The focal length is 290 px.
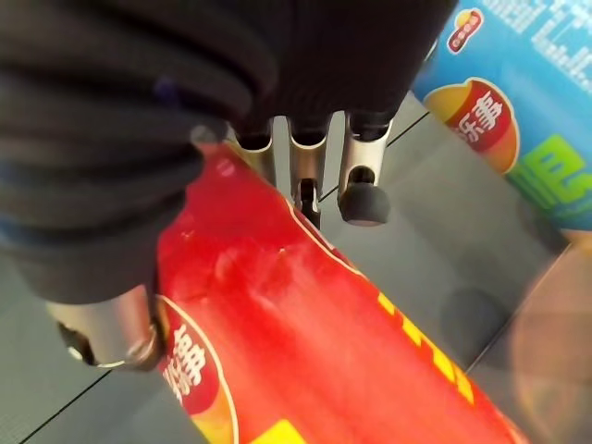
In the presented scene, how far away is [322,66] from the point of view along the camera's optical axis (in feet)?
0.223

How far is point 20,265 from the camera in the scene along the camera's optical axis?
0.059 metres

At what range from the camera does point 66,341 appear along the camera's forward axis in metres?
0.080

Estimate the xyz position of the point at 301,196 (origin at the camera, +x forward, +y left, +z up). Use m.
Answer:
(0.161, -0.012, 0.022)

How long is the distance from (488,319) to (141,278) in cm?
34.8

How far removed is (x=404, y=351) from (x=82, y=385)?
28.0 centimetres

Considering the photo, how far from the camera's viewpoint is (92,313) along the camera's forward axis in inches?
2.77

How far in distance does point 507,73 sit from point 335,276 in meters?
0.113

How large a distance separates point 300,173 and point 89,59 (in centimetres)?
11.9

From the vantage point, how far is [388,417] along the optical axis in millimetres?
83

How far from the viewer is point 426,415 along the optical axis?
0.281ft

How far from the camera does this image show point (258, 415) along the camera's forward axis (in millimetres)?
83

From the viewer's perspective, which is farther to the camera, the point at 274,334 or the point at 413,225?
the point at 413,225

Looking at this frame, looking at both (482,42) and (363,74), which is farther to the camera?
(482,42)

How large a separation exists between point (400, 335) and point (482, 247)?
0.300 metres

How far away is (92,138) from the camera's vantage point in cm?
4.4

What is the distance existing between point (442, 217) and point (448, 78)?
0.233 meters

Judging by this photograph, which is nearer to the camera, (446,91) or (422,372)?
(422,372)

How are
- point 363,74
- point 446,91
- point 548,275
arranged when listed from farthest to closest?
point 548,275 → point 446,91 → point 363,74

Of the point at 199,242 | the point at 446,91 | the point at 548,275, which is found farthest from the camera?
the point at 548,275

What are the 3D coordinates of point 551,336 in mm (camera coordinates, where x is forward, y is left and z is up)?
(265, -248, -90)

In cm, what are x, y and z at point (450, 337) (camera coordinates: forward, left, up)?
(29.4, -17.1, -10.0)

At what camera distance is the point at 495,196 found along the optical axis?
35.0cm
